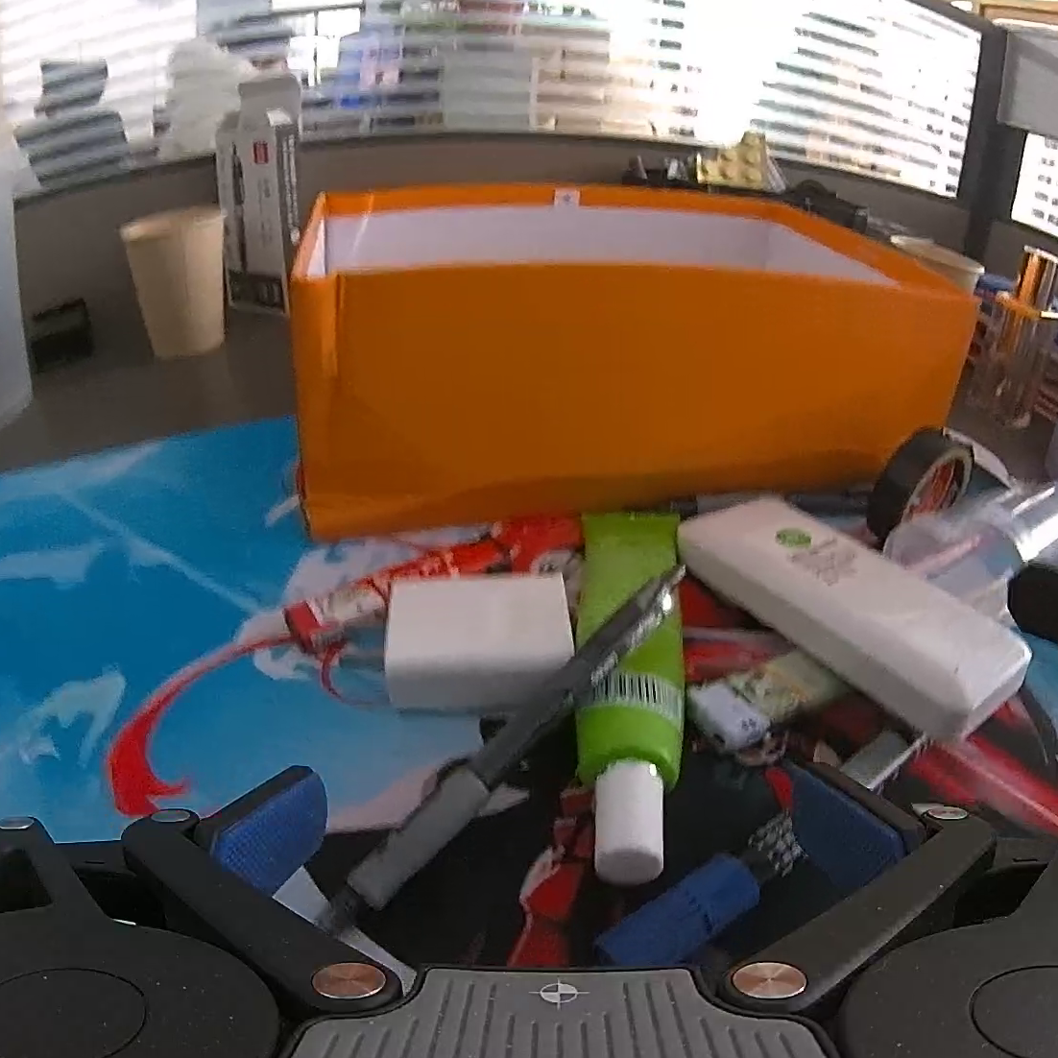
Would the white charger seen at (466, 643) turn out narrow enough for fingers spreading to 40 millimetres? (Y/N)
N

If the white charger were slid to the paper cup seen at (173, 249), which way would it move in the image, down or up?
up

Which is it for the paper cup to reach the white power bank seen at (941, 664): farther from the camera, or closer to it?
closer

